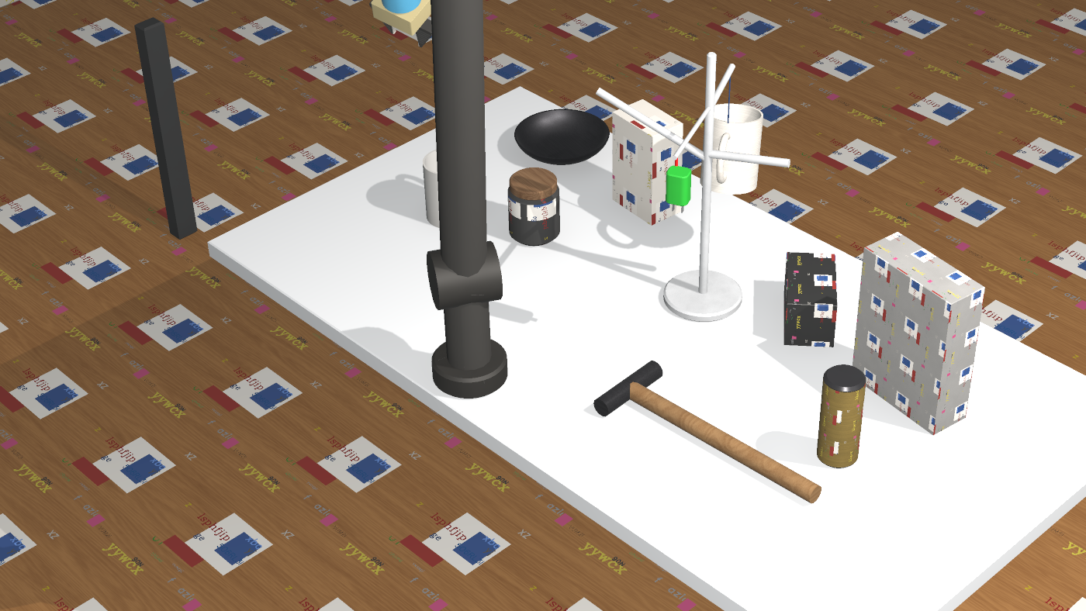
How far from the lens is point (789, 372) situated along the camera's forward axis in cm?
253.3

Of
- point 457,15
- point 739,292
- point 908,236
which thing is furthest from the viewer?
point 908,236

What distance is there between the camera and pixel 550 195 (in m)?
2.743

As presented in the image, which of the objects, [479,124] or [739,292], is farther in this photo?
[739,292]

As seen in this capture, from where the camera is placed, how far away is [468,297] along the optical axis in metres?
2.415

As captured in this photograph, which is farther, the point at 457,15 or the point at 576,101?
the point at 576,101

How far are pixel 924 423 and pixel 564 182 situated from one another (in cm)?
76.6

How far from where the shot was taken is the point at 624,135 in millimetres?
2787

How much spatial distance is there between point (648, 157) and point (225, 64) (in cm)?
205.2

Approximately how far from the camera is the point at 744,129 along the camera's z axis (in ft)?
8.503

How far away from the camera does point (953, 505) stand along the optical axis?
2315mm

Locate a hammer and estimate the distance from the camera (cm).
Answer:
(701, 429), 240.7 cm

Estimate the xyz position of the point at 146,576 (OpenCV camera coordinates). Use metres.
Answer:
(-0.670, 0.459, 3.139)

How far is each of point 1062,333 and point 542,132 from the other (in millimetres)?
1220

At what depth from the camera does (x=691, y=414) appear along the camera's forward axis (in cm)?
242.9

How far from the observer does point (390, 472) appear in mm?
3336

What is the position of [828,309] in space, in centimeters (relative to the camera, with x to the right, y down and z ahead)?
(39.0, 0.6, 253.7)

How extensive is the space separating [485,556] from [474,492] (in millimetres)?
162

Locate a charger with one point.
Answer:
(678, 186)
